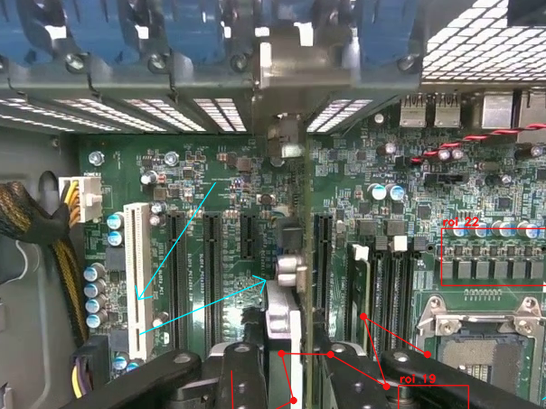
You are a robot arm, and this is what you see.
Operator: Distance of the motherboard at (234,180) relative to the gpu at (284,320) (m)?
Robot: 0.094 metres
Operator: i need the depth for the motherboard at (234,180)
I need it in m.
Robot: 0.199 metres
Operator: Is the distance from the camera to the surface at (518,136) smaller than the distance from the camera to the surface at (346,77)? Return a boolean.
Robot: false
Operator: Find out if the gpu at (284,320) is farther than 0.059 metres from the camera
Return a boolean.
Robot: true
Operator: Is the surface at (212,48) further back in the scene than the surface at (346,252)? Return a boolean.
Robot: false
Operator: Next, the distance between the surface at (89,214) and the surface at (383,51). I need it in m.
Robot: 0.162 metres
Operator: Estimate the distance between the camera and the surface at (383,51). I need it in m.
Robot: 0.081 metres
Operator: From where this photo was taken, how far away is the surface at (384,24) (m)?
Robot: 0.075 metres
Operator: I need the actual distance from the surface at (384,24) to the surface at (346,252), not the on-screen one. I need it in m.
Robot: 0.145 metres
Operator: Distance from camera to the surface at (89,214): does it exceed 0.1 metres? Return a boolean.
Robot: true
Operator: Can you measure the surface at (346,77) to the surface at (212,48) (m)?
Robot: 0.034 metres
